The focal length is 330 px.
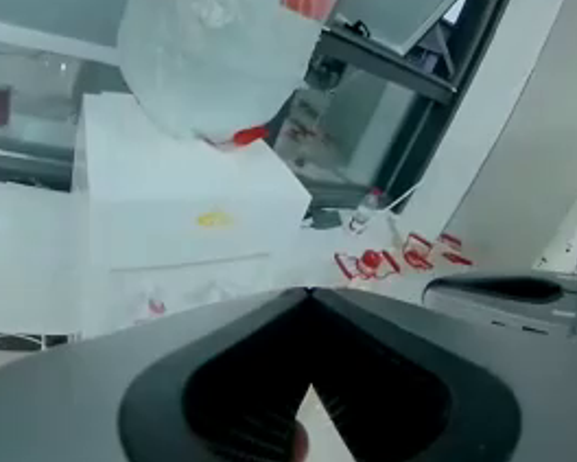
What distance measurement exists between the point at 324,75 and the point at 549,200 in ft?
3.48

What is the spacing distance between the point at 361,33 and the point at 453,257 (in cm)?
101.7

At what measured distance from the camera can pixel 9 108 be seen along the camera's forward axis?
80.3 centimetres

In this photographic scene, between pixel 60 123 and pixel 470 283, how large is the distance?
1145 mm

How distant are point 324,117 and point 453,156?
0.64m

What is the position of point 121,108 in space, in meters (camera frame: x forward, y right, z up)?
(0.441, -0.253, 0.168)

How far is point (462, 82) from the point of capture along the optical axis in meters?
1.31

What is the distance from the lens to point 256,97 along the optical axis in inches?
14.66

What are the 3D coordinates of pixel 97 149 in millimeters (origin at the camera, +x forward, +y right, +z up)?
(351, -224, 82)

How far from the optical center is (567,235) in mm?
1260

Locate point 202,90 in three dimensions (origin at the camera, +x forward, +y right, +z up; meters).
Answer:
(0.338, -0.099, 0.151)

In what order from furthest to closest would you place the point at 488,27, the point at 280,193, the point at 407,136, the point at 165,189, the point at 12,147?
the point at 407,136, the point at 488,27, the point at 12,147, the point at 280,193, the point at 165,189

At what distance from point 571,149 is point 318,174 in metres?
1.14

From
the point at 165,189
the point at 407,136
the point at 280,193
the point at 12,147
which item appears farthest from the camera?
the point at 407,136

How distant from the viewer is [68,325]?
0.85 m

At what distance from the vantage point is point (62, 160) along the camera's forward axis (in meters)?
0.91

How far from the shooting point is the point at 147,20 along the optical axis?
0.29 metres

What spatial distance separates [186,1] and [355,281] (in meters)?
0.87

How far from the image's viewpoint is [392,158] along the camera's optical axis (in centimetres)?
166.8

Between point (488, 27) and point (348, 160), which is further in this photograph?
point (348, 160)

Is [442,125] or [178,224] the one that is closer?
[178,224]

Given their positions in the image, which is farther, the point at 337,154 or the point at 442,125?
the point at 337,154

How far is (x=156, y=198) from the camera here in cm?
33.6
